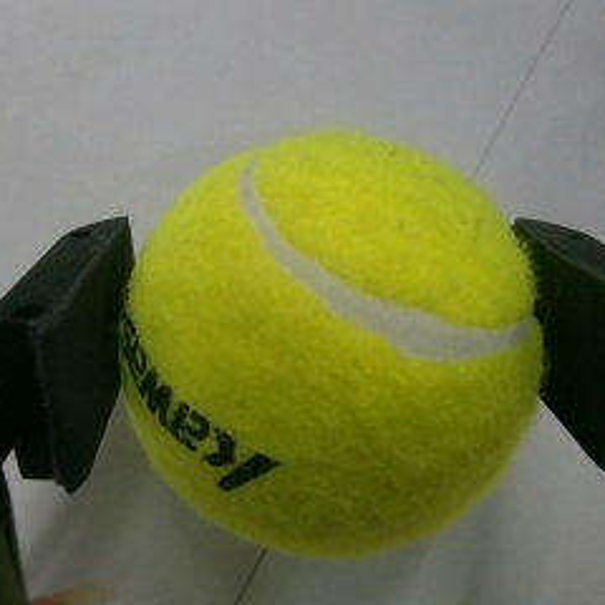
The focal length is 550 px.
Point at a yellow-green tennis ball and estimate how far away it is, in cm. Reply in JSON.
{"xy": [331, 334], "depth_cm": 6.7}
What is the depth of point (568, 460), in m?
0.128
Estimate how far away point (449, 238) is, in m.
0.075
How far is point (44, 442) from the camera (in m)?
0.077
